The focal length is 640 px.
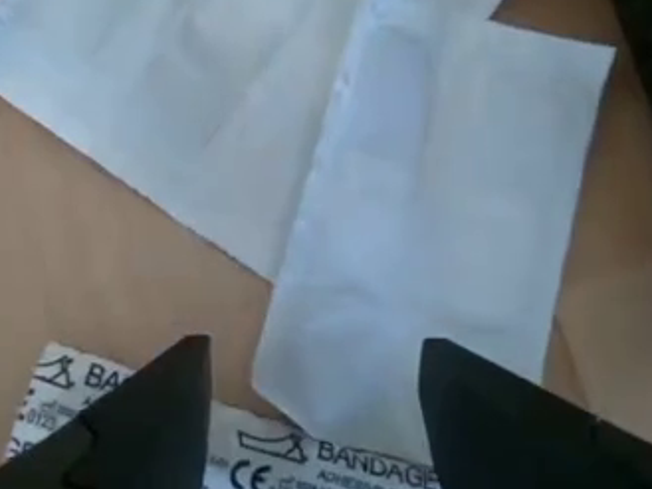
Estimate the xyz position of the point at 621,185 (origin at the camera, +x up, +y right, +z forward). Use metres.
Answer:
(0.012, 0.060, 0.139)

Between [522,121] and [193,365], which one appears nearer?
[193,365]

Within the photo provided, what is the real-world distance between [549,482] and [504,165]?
0.255 ft

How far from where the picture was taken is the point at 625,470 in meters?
0.067

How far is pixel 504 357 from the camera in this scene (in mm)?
128

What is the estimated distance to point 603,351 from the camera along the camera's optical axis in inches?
5.21

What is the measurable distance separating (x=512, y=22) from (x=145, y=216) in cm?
8.7

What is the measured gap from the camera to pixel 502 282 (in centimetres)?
13.1

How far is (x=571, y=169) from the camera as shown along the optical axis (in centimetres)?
13.8

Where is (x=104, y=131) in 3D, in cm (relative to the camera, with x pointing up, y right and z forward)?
(2.2, -4.3, 12.2)

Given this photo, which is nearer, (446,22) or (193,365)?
(193,365)

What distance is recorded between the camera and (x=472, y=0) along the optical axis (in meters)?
0.140

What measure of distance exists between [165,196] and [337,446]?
5.7 cm

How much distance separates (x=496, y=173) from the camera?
13.5 centimetres

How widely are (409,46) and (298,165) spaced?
0.114 feet

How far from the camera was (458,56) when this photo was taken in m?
0.137

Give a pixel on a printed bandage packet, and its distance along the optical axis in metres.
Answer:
(286, 478), 0.117 metres

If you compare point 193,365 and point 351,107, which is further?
point 351,107
